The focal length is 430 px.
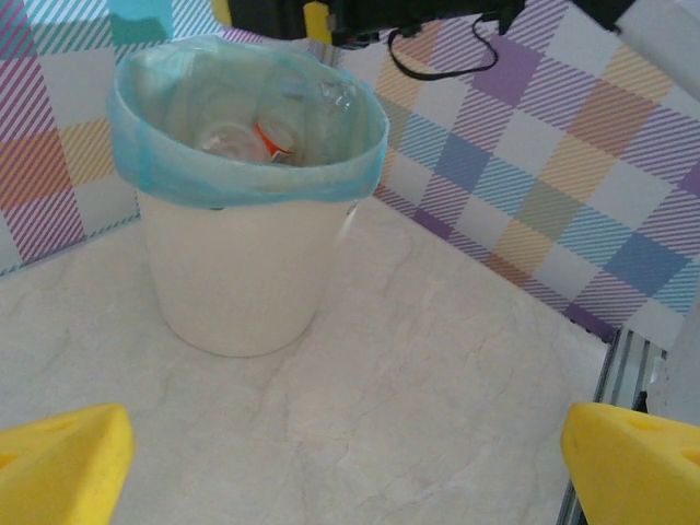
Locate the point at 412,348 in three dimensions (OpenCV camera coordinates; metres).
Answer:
(0.100, 0.122, 0.621)

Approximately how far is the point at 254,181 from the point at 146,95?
20.5 centimetres

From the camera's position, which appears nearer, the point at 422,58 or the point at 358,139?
the point at 358,139

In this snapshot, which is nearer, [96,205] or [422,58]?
[96,205]

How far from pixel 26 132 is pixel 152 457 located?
0.401 metres

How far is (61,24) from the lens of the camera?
0.470 metres

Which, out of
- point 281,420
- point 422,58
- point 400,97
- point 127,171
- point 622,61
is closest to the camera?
point 127,171

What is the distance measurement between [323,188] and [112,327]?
35.9 cm

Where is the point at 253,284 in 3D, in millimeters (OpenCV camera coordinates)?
(-92, 21, 437)

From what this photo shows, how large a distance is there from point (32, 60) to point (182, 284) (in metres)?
0.299

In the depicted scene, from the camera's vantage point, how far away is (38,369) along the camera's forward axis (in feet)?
1.575

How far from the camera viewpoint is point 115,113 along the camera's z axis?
352 millimetres

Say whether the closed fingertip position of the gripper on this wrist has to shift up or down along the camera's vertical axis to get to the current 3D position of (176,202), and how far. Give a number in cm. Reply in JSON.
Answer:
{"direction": "up", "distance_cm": 8.6}

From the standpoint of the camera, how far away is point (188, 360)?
52.8 cm

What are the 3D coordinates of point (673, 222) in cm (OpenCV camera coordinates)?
(50.2, -6.3, 64.8)

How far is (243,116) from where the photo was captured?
0.547 m

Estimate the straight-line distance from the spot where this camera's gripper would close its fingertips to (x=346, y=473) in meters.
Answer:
0.430

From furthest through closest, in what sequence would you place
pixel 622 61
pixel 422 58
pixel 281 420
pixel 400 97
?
1. pixel 400 97
2. pixel 422 58
3. pixel 622 61
4. pixel 281 420

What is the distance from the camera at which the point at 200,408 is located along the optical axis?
0.490 meters

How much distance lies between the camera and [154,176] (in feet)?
1.124

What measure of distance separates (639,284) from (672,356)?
1.146ft

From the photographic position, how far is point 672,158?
613 mm

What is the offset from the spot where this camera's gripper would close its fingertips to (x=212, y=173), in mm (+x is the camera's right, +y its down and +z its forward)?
(-101, -104, 235)

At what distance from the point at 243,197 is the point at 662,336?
2.505ft

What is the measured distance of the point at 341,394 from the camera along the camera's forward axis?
54.3 centimetres

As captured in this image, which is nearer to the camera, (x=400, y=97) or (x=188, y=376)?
(x=188, y=376)

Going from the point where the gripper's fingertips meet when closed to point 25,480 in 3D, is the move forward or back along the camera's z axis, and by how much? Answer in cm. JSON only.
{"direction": "back", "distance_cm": 2.9}
